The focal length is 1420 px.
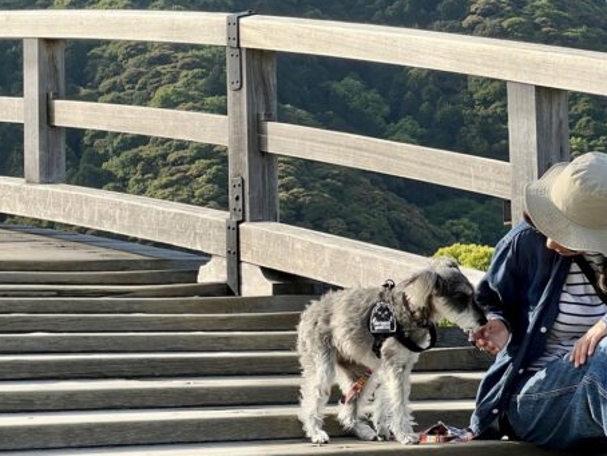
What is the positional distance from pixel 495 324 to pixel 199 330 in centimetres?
150

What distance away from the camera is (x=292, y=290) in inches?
235

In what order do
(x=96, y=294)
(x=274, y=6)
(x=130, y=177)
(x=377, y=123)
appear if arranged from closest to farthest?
(x=96, y=294), (x=130, y=177), (x=377, y=123), (x=274, y=6)

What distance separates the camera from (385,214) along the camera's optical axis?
92.1 ft

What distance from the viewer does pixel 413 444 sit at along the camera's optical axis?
406 cm

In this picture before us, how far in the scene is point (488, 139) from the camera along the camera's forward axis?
31.1 metres

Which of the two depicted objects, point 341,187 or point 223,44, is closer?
point 223,44

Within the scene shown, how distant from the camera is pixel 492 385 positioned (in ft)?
13.4

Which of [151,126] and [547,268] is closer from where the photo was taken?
[547,268]

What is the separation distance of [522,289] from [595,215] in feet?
1.38

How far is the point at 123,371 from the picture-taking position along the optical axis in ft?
15.1

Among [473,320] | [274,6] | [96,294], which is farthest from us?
[274,6]

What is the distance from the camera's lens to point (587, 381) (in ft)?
12.5

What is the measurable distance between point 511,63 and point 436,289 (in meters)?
1.05

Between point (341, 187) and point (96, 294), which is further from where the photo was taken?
point (341, 187)

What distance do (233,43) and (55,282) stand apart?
127 centimetres

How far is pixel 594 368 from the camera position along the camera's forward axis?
3817 millimetres

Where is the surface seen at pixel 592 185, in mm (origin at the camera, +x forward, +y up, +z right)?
(3819, 114, 769)

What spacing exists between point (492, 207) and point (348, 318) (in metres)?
26.8

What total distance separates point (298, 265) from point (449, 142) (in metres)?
26.0

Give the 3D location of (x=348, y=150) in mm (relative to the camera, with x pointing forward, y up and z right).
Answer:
(5582, 304, 175)

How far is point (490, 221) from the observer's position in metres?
29.8

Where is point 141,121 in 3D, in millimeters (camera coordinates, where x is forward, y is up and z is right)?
(6816, 514, -781)
